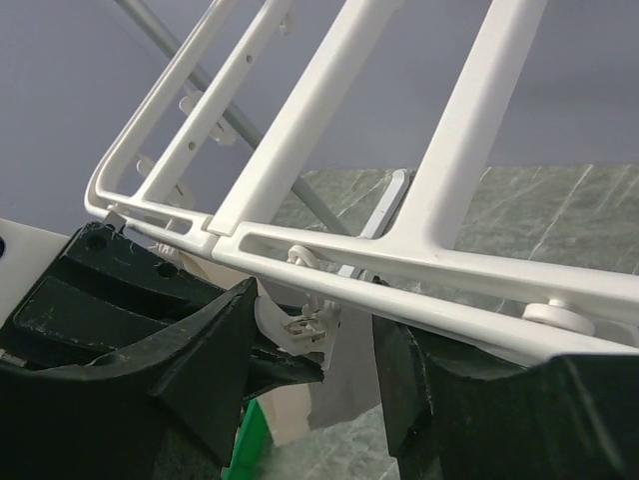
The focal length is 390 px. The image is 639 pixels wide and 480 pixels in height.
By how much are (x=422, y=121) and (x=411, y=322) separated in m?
0.630

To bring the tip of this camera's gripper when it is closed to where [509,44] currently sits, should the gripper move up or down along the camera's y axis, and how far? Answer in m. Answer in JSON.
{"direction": "up", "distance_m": 0.086}

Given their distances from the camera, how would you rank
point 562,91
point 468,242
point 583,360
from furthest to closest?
point 468,242 → point 562,91 → point 583,360

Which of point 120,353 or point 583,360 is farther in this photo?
point 120,353

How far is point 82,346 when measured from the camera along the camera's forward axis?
0.155 metres

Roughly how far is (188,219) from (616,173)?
61.1cm

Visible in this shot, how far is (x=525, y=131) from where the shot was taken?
23.22 inches

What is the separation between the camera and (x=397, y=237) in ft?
0.359

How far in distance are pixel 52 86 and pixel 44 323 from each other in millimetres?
804

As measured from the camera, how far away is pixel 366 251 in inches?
4.32

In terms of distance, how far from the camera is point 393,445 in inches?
3.85

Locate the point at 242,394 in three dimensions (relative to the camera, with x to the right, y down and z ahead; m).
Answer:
(-0.026, 0.048, 0.120)

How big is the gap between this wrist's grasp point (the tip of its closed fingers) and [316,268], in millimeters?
29

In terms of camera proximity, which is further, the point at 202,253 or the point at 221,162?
the point at 221,162

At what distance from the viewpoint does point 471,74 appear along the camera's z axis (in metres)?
0.133

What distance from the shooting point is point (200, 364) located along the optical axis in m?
0.083

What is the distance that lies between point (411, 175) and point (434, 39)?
284 mm

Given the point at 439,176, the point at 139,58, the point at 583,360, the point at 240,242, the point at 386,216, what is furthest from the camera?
the point at 139,58

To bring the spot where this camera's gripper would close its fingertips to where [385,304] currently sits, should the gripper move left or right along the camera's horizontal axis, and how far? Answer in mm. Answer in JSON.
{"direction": "right", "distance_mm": 20}

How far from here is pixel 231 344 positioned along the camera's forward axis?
4.21 inches

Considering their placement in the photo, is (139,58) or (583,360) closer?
(583,360)

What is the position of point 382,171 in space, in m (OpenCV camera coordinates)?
(0.119, -0.141, 0.834)

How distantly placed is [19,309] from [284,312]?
112 millimetres

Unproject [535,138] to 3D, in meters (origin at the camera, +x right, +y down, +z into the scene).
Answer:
(0.317, -0.151, 0.593)

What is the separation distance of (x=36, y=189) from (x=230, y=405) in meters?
0.846

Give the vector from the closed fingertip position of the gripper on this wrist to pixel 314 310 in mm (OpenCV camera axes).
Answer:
(0, 11, 11)

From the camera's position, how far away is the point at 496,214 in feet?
2.042
